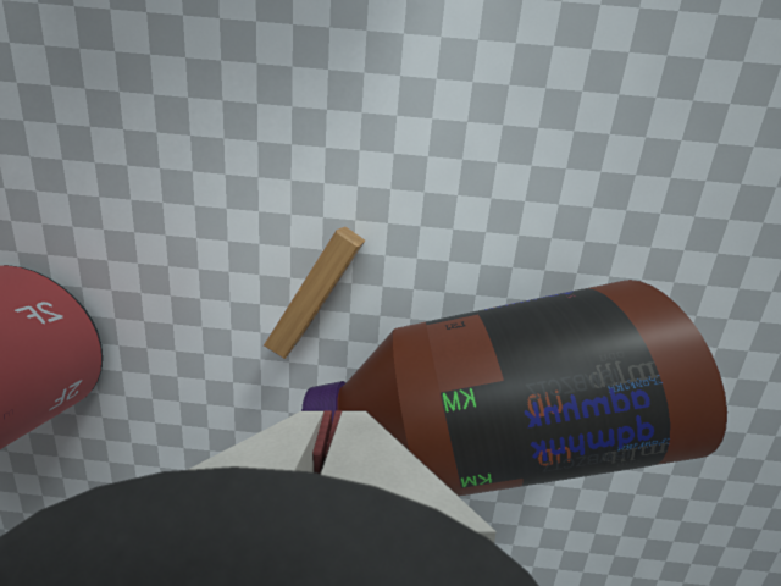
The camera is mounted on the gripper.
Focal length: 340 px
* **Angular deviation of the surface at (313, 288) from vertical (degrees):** 90 degrees
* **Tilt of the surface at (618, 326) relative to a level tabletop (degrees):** 56 degrees
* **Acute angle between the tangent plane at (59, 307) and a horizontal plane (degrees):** 90 degrees
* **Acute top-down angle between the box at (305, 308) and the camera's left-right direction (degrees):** 56 degrees
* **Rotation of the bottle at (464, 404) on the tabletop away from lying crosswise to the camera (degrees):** 13 degrees
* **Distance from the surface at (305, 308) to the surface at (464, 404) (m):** 0.070 meters
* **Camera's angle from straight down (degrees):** 15 degrees
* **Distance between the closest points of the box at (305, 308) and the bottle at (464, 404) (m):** 0.016 meters
